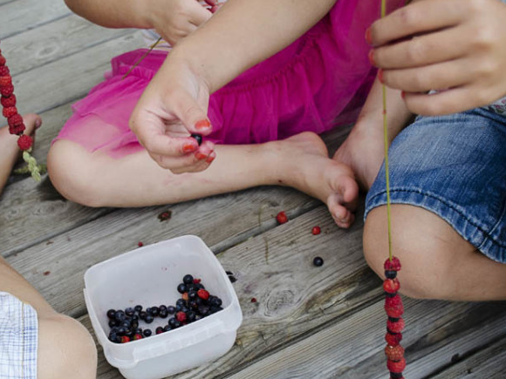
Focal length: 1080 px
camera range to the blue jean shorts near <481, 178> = 864 mm
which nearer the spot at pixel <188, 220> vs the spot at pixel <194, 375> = the spot at pixel <194, 375>
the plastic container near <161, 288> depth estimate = 971 mm
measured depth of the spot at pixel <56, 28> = 1356 mm
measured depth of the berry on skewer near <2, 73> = 940 mm
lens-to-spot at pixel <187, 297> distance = 943 mm
